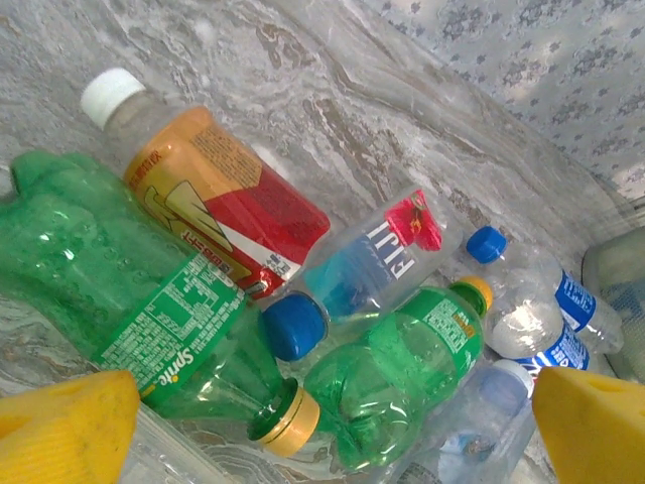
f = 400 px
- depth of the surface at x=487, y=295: 281 mm
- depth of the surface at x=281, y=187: 197 mm
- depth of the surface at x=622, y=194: 731 mm
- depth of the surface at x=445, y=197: 377 mm
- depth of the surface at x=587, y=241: 522 mm
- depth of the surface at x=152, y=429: 150 mm
